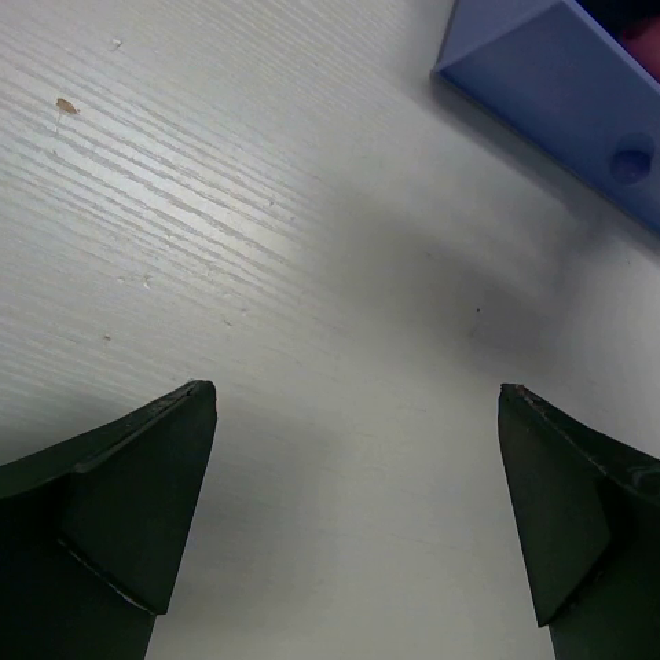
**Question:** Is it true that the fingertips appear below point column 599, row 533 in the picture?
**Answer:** No.

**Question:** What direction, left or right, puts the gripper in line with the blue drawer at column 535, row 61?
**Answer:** To line up with the blue drawer, the gripper must shift right.

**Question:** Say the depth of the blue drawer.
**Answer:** In this image, the depth of the blue drawer is roughly 227 mm.

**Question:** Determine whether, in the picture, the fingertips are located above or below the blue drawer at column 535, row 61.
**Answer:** In the picture, the fingertips are below the blue drawer at column 535, row 61.

